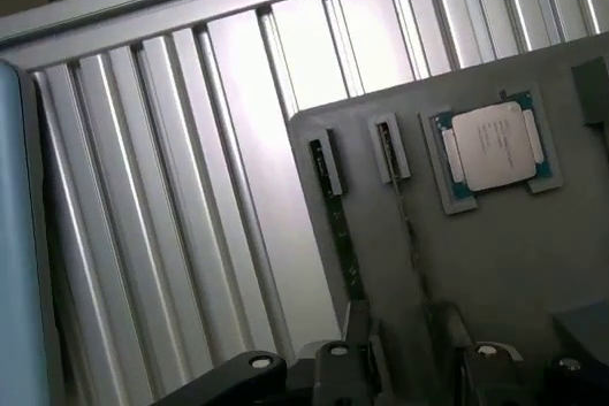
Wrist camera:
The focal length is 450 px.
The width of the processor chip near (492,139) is 3.8 cm.
